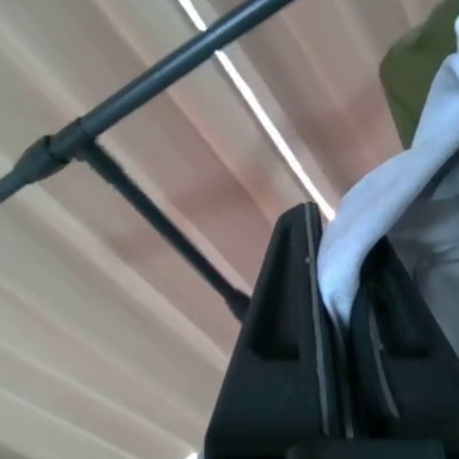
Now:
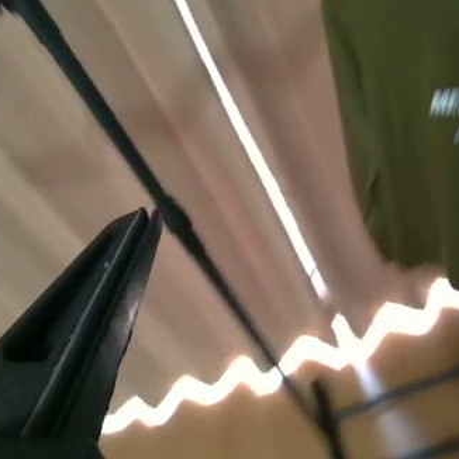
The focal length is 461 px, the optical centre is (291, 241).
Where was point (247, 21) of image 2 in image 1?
[308, 91]
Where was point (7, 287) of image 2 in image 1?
[116, 348]
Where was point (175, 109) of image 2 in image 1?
[247, 180]
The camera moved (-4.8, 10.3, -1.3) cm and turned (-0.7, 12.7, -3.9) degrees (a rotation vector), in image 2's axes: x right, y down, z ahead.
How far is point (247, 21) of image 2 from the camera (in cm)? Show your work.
Match in image 1: (308, 91)
Lens distortion: small
Without the rotation = (308, 91) rotated by (0.7, -12.7, 3.9) degrees = (215, 81)
Disparity in y = 81 - 21 = 60 px
Pixels from centre = 81 - 241 = -160 px
Depth = (focal length × move down - pixels from centre × move ahead) / disparity = (461 × 10.3 - (-160) × (-1.3)) / 60 = (4748.3 - 208) / 60 = 4540.3 / 60 = 75.7 cm
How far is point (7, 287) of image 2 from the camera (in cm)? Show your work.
Match in image 1: (116, 348)
Lens distortion: small
Without the rotation = (116, 348) rotated by (0.7, -12.7, 3.9) degrees = (-21, 337)
Disparity in y = 337 - 287 = 50 px
Pixels from centre = 337 - 241 = 96 px
Depth = (focal length × move down - pixels from centre × move ahead) / disparity = (461 × 10.3 - 96 × (-1.3)) / 50 = (4748.3 - (-124.8)) / 50 = 4873.1 / 50 = 97.5 cm
